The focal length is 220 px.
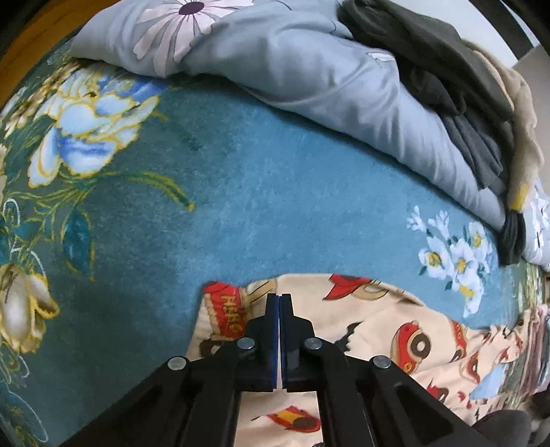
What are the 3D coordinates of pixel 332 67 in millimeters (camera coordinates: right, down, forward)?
(48, -132, 145)

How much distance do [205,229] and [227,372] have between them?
9.7 cm

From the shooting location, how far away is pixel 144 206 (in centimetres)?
13.3

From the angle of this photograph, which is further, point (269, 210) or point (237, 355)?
point (269, 210)

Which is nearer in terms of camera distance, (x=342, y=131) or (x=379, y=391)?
(x=379, y=391)

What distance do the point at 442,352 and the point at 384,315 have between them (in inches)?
3.40

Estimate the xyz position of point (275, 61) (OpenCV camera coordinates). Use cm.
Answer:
(0.0, -12.9, 14.0)

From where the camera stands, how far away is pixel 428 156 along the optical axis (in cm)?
17.8

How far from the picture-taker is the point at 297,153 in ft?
0.57

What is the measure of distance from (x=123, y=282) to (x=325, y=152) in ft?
0.61

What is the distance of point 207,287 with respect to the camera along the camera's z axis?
127 millimetres

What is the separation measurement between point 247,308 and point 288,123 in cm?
15.5

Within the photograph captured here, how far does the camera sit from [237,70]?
0.492 ft

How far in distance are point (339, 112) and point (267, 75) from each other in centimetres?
6.8

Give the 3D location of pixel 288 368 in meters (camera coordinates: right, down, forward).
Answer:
(0.005, 0.050, 0.064)

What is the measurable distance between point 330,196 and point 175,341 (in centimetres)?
15.2

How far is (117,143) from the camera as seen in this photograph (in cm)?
14.1

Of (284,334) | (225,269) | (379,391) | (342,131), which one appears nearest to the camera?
(379,391)

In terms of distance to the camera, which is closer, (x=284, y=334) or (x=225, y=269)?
(x=284, y=334)

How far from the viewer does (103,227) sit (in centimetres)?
12.1

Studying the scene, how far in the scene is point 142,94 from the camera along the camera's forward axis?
0.16 metres

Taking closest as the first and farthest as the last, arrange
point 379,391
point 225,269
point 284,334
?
point 379,391 < point 284,334 < point 225,269

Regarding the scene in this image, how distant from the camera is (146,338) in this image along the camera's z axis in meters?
0.11
